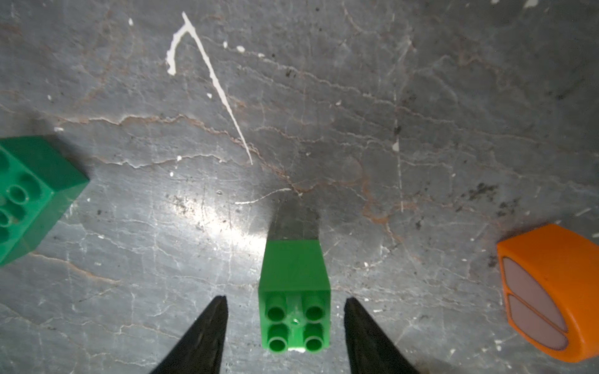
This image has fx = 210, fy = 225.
How far does pixel column 428, row 155 lie from the point of view of this shot in metres?
0.111 m
Who is nearer to the camera, pixel column 140, row 213 or pixel column 430, row 336?
pixel column 140, row 213
From this vantage point, how far off is pixel column 288, row 316 in metres?
0.091 m
In terms of depth, which comes first from the camera: pixel column 445, row 111 or pixel column 101, row 291?
pixel column 445, row 111
